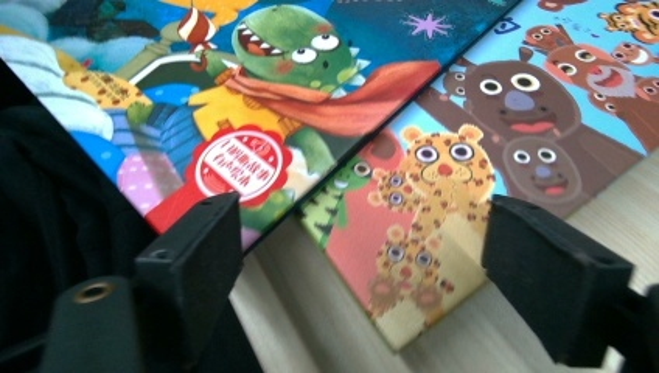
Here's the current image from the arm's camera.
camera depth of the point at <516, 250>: 7.7 centimetres.
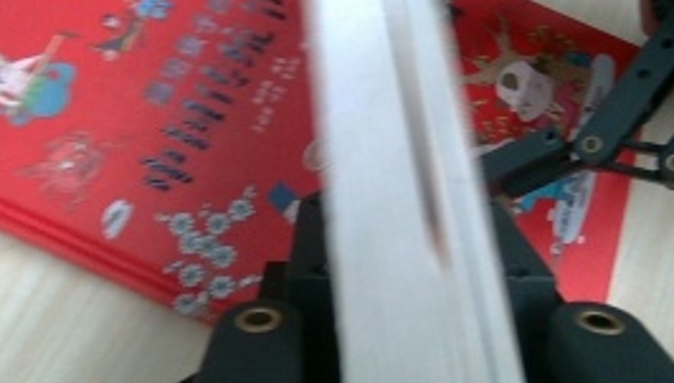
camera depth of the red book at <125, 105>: 19.3 centimetres.
